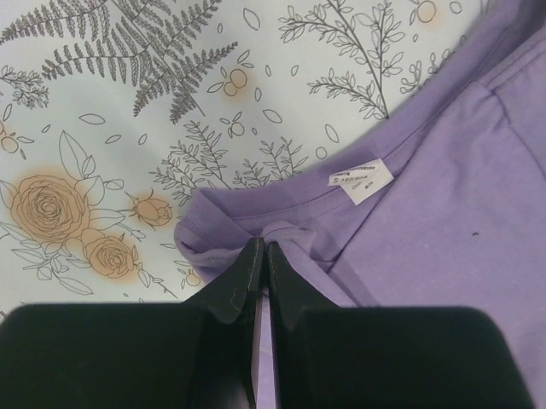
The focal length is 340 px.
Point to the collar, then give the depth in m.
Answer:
(256, 209), 0.183 m

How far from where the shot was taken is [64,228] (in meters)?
0.186

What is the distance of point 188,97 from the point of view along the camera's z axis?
6.49 inches

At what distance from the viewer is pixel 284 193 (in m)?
0.180

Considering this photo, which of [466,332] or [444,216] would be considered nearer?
[466,332]

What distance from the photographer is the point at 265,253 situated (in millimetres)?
126

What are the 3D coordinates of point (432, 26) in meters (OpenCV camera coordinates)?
(0.079, -0.086, 0.158)

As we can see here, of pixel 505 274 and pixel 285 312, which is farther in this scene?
pixel 505 274

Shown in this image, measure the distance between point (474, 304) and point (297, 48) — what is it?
0.185m

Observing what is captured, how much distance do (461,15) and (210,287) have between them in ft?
0.556

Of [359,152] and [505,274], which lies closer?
[359,152]

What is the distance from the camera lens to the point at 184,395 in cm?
2.9

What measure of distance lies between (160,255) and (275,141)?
9.2cm

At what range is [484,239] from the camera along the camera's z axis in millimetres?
190

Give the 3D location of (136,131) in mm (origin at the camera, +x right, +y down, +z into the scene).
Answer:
(-66, -39, 170)

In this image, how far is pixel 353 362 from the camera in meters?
0.029

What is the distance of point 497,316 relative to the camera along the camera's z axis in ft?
0.690

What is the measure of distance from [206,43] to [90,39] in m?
0.055
